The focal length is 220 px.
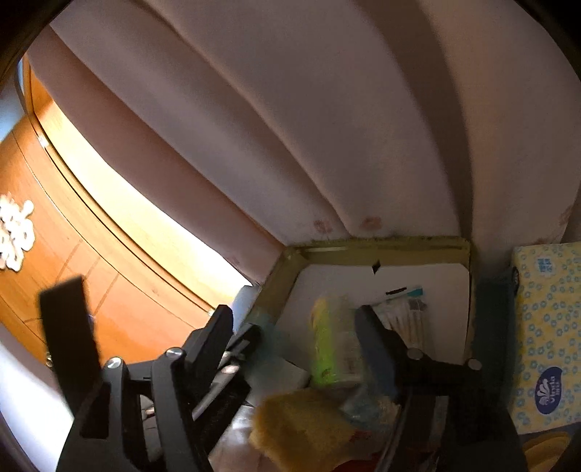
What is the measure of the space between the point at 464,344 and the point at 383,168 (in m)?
0.14

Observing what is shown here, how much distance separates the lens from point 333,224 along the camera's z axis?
0.19m

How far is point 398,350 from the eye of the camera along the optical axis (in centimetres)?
7.4

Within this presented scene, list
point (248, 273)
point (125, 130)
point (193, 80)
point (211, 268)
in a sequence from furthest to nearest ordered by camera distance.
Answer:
1. point (211, 268)
2. point (248, 273)
3. point (125, 130)
4. point (193, 80)

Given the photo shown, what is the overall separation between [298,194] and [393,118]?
0.10 metres

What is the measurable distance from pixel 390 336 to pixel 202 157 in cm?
16.7

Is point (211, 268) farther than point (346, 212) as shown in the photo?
Yes

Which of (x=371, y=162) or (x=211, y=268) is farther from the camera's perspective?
(x=211, y=268)

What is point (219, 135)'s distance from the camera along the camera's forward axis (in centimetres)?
13.0

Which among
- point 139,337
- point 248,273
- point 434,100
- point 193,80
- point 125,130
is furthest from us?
point 139,337

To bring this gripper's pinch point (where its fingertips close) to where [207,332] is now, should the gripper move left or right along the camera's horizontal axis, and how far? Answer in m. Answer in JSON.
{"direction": "left", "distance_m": 0.039}

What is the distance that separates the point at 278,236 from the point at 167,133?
0.499 ft

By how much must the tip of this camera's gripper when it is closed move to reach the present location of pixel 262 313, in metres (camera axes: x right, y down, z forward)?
(-0.034, 0.031, 0.100)

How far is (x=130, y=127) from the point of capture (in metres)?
0.13

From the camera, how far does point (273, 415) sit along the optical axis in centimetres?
10.5

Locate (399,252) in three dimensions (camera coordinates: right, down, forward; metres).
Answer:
(0.093, 0.002, 0.181)

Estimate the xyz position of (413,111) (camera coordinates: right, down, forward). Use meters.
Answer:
(0.055, -0.064, 0.077)

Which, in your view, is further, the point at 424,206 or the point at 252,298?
the point at 252,298

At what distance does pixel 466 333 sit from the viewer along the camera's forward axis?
12.5cm

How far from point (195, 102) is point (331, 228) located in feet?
0.50

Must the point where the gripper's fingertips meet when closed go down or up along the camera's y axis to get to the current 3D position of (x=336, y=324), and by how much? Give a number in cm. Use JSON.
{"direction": "down", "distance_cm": 2.0}

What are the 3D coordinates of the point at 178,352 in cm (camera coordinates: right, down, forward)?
(-4.5, 4.0, 7.2)

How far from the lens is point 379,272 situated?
21.3 centimetres

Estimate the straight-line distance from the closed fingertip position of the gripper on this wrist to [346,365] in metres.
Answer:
0.06

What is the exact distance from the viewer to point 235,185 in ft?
0.57

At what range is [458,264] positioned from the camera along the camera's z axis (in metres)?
0.16

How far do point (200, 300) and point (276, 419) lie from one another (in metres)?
1.10
